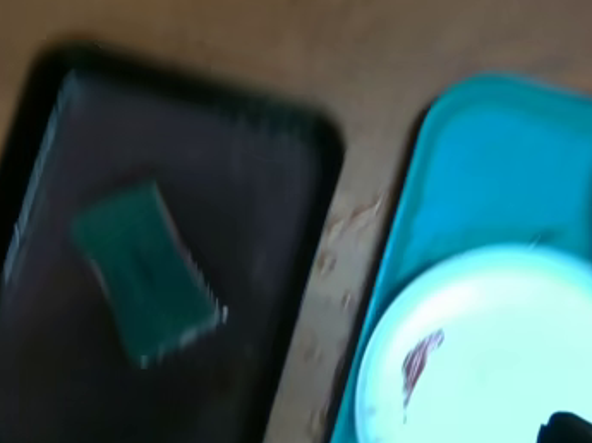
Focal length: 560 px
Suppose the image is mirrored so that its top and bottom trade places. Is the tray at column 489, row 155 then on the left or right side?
Right
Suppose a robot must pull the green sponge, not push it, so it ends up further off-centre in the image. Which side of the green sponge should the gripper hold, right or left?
Left
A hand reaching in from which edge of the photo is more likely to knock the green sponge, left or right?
Left
